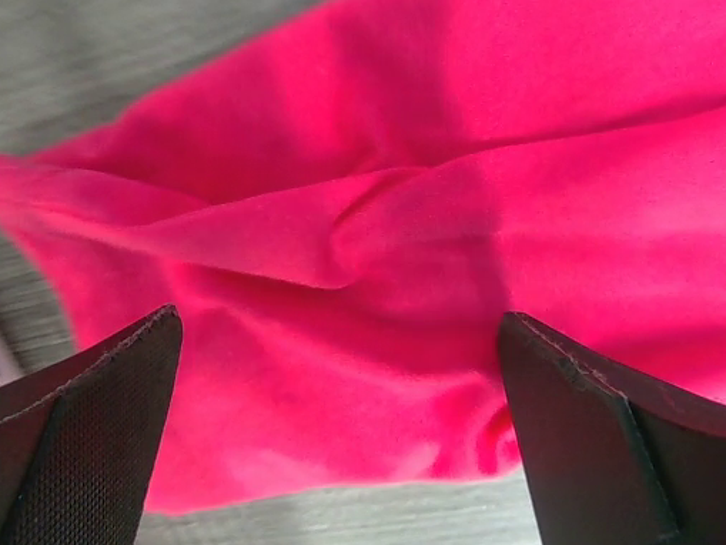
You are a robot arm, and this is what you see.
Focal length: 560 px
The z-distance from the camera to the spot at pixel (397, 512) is 8.1 inches.
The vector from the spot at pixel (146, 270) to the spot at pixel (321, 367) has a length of 2.3 inches.
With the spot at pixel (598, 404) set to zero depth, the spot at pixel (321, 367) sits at 2.8 inches.
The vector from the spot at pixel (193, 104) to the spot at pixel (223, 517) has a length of 6.2 inches.
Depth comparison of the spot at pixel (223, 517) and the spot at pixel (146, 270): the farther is the spot at pixel (223, 517).
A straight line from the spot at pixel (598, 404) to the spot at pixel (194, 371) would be 4.7 inches long.
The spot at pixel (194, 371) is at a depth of 6.7 inches.
